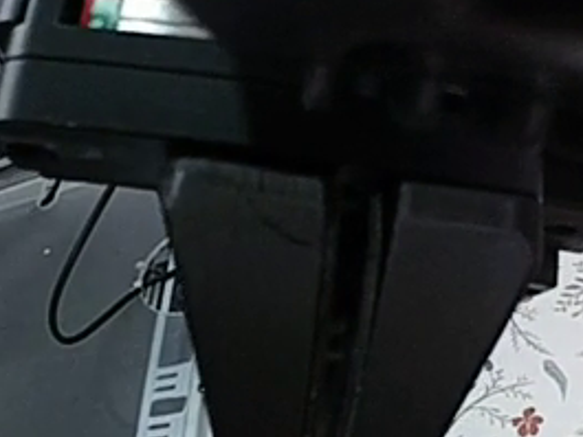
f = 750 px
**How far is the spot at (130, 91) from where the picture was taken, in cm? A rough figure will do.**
~9 cm

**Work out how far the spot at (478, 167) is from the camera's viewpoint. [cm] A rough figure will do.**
~9 cm

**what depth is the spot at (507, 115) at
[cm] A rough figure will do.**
~9 cm

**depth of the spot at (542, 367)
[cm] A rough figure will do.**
~46 cm

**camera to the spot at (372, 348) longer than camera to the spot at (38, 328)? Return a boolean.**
false

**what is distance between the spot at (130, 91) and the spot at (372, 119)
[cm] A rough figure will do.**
~3 cm

